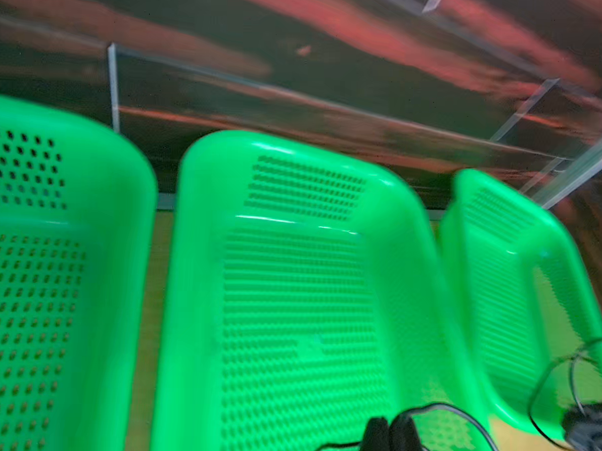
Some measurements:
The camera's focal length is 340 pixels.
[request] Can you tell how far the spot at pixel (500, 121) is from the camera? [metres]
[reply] About 0.435 metres
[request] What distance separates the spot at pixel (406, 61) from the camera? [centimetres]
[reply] About 33.6 centimetres
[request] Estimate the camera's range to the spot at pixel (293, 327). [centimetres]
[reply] About 37.5 centimetres
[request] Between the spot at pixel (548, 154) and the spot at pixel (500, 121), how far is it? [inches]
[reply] About 7.7 inches
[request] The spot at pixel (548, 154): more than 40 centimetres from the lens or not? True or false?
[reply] True
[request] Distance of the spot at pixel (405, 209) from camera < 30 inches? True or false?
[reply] True
